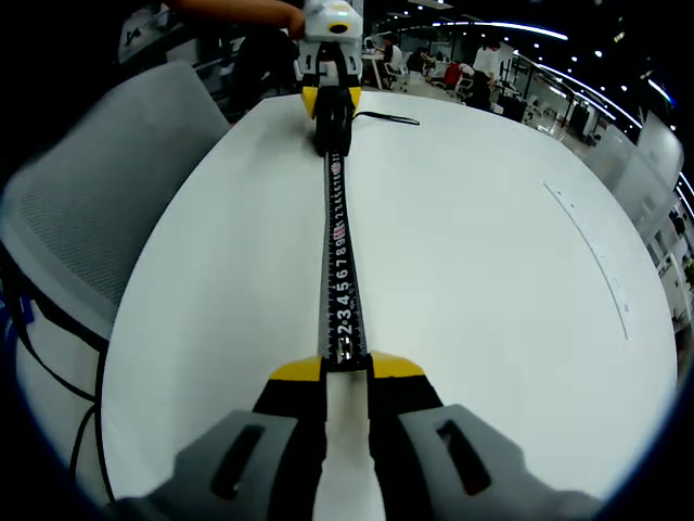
Question: Seen from the camera, which is farther off, the point at x=451, y=244 or the point at x=390, y=109?
Options: the point at x=390, y=109 | the point at x=451, y=244
Answer: the point at x=390, y=109

Question: Report the depth value at the point at x=465, y=395.
Options: 5.2 centimetres | 11.3 centimetres
Answer: 11.3 centimetres

Question: What distance is the point at x=528, y=160 from the camera at?
Options: 33.8 centimetres | 9.2 centimetres | 17.7 centimetres | 4.8 centimetres
Answer: 33.8 centimetres

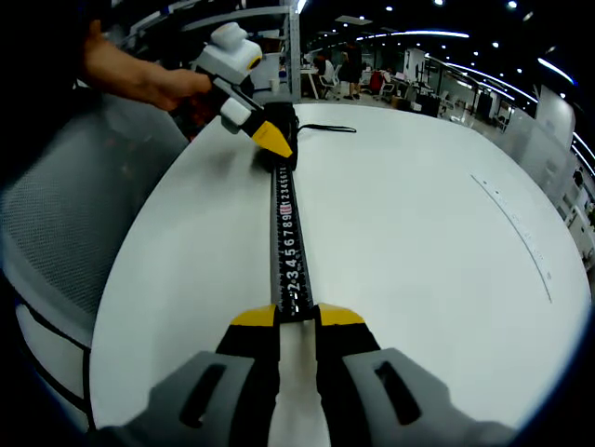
Question: Seen from the camera, which is farther off, the point at x=325, y=68 or the point at x=343, y=78?
Options: the point at x=343, y=78 | the point at x=325, y=68
Answer: the point at x=343, y=78

Question: Report the depth value at the point at x=244, y=196.
Options: 48.2 centimetres | 103.7 centimetres | 22.4 centimetres
Answer: 22.4 centimetres

Question: What distance is the point at x=469, y=222 from the camera at?
Options: 18.9 centimetres | 9.4 centimetres
Answer: 18.9 centimetres

